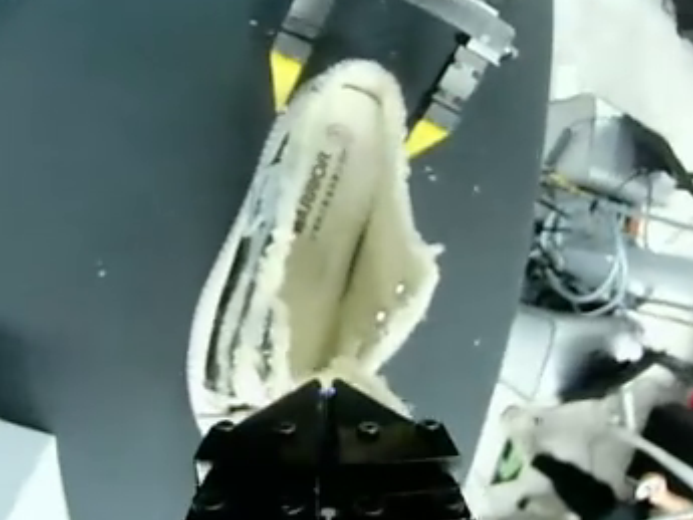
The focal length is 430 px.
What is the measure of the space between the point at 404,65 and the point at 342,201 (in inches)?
4.58

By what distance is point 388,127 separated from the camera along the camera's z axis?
243 mm

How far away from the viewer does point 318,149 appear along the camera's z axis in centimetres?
25.3

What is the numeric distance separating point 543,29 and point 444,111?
0.195 m

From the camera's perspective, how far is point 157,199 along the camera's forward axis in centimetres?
24.9

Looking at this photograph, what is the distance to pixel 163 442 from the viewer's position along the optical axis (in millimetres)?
272

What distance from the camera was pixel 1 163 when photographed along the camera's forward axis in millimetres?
209

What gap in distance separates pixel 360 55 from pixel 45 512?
43.3cm

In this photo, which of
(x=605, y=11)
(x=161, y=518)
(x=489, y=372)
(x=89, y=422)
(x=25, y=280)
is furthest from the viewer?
(x=605, y=11)

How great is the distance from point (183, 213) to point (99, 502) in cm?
24.9

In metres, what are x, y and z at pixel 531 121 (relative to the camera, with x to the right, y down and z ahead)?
(0.161, -0.117, 0.328)

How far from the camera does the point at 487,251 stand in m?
0.331

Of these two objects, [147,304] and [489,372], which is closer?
[147,304]

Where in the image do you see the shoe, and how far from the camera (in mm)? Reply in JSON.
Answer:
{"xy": [314, 245], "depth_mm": 264}

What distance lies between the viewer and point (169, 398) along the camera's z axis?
26.9 cm

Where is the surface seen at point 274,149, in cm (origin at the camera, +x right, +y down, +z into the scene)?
(-4.1, -6.3, 23.5)

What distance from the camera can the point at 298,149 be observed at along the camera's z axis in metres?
0.227

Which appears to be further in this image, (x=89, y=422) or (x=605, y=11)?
(x=605, y=11)
